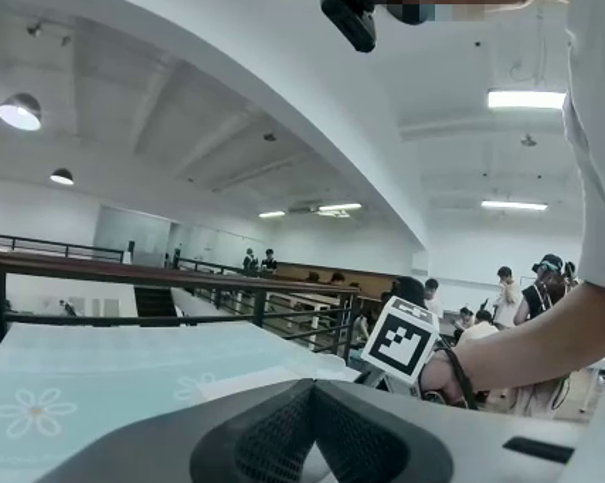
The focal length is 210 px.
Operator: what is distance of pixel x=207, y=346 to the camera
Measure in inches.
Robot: Its depth is about 26.7 in.
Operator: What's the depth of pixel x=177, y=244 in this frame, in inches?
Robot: About 240.1 in from the camera.
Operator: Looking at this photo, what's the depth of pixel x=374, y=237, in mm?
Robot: 5506 mm, roughly.
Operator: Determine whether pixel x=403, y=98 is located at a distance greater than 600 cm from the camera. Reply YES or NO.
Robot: NO
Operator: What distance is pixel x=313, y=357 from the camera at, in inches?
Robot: It's about 29.9 in away.
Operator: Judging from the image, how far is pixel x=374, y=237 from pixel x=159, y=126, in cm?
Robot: Roughly 568.1 cm.
